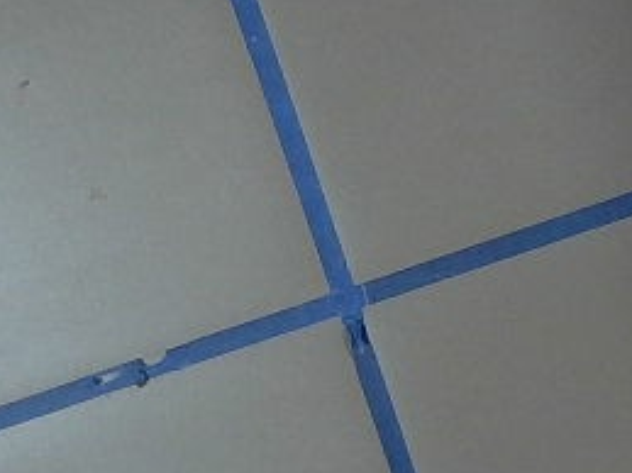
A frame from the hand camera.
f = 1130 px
How far is the spot at 481,413 located from the spot at 555,337, in centimetres? Digits only.
4.5

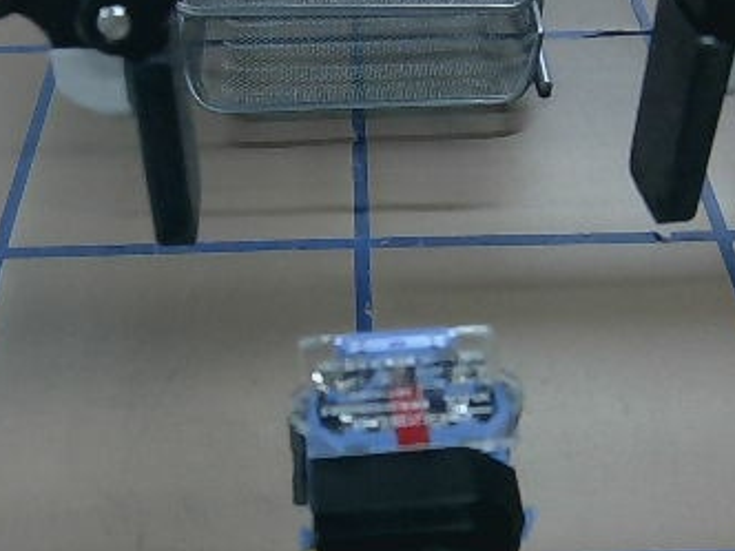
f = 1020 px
How far is the spot at 56,492 located from the spot at 368,63, in centimetres? Digits only.
40.9

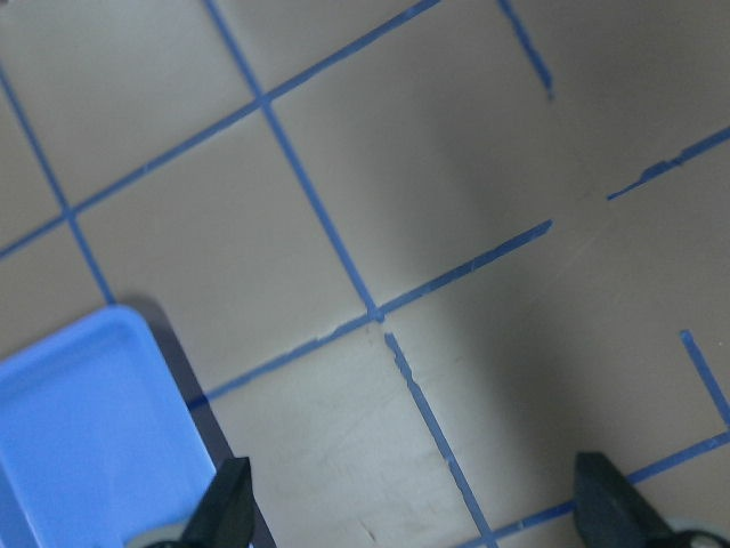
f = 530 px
How far is the spot at 200,71 located from the spot at 16,280, in centimetres? Digits only.
29.5

